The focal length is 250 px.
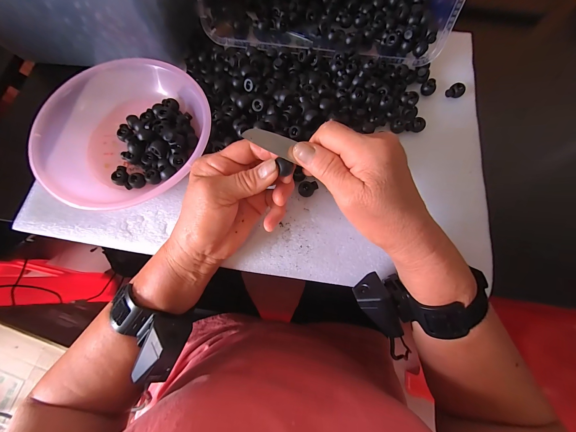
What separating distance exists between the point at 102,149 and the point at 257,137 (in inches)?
9.32

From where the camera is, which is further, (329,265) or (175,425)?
(329,265)

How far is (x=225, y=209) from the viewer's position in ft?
0.692

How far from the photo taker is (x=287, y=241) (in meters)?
0.277

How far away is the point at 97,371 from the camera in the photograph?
0.775 ft

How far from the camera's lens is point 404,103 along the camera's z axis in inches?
12.12

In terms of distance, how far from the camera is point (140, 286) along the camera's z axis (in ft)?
0.775

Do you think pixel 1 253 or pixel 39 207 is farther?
pixel 1 253

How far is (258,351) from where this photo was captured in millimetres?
310

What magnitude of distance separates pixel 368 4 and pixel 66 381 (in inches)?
22.28

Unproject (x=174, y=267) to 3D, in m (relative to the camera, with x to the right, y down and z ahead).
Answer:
(-0.104, 0.047, 0.232)

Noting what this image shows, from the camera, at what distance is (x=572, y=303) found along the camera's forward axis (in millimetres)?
463

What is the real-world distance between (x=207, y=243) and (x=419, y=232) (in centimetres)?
17.2

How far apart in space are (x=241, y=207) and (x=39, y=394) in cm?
26.3

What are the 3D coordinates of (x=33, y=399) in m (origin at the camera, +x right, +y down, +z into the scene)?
(-0.240, 0.173, 0.237)

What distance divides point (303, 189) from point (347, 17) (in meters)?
0.261

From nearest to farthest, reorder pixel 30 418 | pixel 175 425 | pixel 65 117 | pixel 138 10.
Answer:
pixel 175 425
pixel 30 418
pixel 138 10
pixel 65 117

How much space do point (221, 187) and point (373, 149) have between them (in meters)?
0.122

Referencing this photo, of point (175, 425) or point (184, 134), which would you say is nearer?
point (175, 425)

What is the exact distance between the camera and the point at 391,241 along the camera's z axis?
0.189 m

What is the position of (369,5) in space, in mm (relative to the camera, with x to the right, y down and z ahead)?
(114, -295, 350)

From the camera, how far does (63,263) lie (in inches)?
41.05

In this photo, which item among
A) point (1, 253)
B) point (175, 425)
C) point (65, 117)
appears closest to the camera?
point (175, 425)
